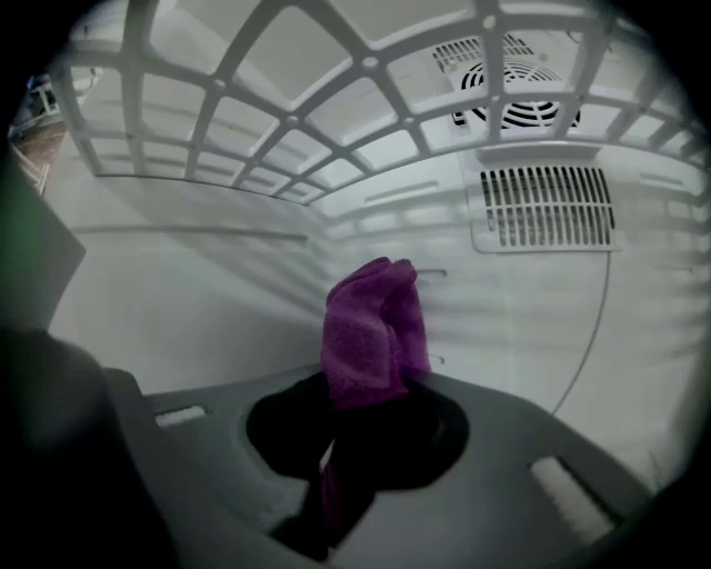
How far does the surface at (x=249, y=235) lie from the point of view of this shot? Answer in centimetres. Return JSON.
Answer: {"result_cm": 9.7}
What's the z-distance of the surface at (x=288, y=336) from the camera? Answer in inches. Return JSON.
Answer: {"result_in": 4.7}
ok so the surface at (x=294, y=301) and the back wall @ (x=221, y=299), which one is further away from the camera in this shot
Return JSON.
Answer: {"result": "surface at (x=294, y=301)"}
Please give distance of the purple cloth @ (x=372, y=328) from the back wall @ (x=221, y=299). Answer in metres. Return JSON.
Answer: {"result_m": 0.089}
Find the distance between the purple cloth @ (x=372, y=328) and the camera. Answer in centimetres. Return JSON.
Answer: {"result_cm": 8.3}
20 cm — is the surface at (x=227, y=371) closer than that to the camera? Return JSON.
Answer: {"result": true}
